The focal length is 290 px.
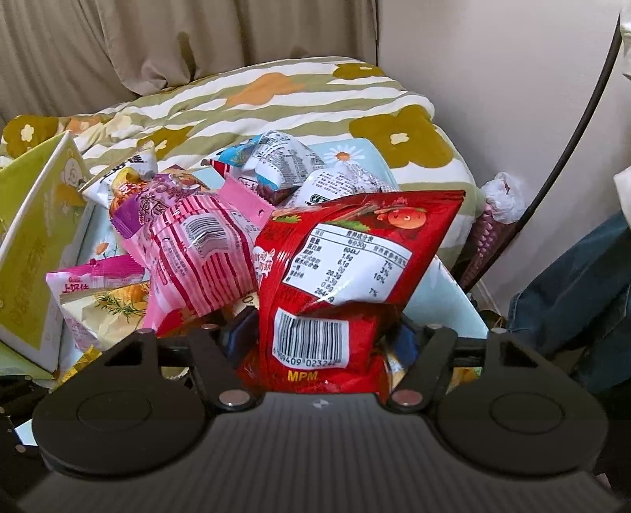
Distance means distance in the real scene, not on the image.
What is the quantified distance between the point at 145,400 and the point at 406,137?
75.3 cm

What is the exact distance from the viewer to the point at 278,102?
2.771 feet

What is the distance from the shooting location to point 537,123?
0.511 m

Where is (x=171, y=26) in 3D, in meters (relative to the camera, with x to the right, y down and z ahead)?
(-0.620, -0.934, 0.852)

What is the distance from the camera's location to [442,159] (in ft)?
2.040

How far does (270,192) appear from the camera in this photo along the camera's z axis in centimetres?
25.1

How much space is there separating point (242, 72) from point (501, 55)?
91.0 cm

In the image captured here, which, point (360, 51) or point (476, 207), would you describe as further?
point (360, 51)

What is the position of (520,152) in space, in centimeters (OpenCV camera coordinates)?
(52.5, -25.0, 60.7)

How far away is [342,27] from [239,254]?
1362 mm

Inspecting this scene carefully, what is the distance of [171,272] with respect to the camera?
0.152m

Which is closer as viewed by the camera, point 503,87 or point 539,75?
point 539,75

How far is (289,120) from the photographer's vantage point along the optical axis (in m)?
0.783

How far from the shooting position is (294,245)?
0.115 m

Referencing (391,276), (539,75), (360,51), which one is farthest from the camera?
(360,51)

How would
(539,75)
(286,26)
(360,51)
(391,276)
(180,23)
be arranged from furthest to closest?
(360,51) > (286,26) > (180,23) > (539,75) > (391,276)

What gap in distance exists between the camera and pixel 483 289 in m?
0.888

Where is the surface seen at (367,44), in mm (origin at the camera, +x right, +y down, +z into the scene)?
(224, -948, 1119)

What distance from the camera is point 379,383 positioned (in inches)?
4.00

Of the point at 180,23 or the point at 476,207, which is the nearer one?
the point at 476,207

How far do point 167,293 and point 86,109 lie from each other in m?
1.633

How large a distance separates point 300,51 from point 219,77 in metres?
0.428

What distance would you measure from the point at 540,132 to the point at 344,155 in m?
0.534
